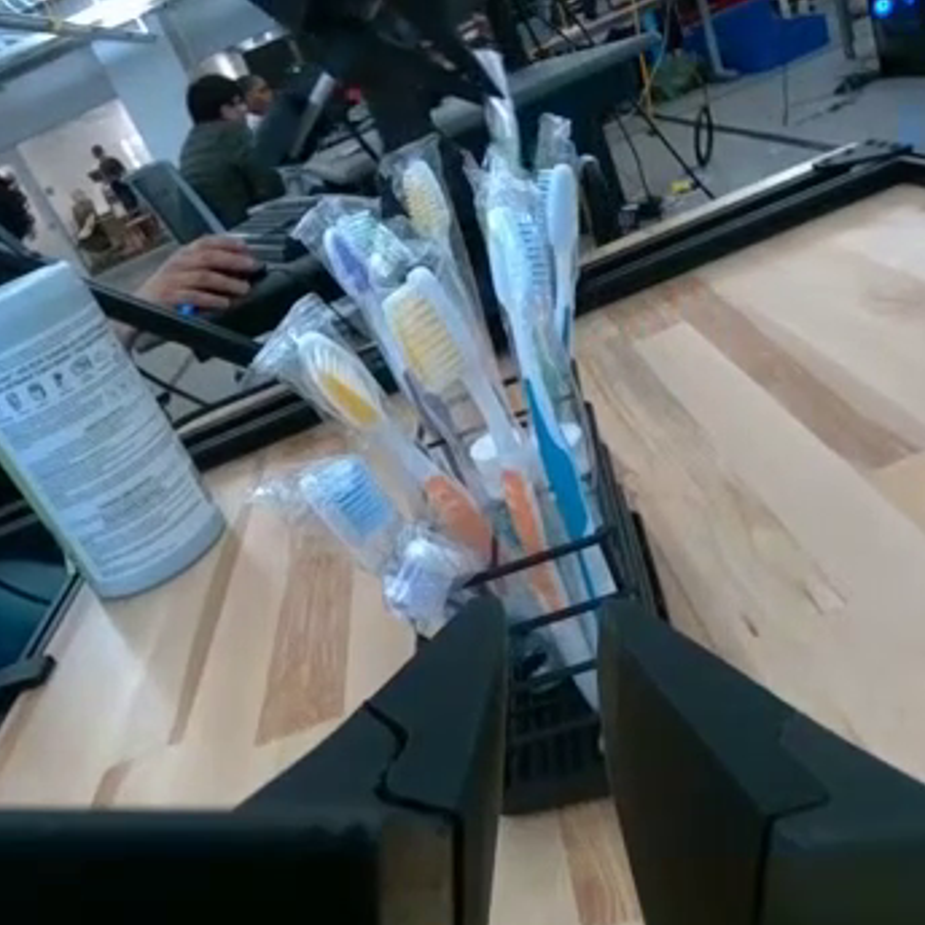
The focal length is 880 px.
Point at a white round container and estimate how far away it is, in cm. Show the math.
Location: (28, 358)
Opposite edges: (11, 476), (143, 388)
Size in pixels = √((143 − 11)² + (476 − 388)²) = 159 px
Actual size ≈ 10.1 cm
Distance from the camera = focal length × actual size ÷ size in pixels = 880 × 10.1 ÷ 159 = 55.9 cm
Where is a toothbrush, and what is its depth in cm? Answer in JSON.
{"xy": [334, 369], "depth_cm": 22.8}
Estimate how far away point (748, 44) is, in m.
5.645
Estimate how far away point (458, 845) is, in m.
0.063
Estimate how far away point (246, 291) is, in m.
1.118
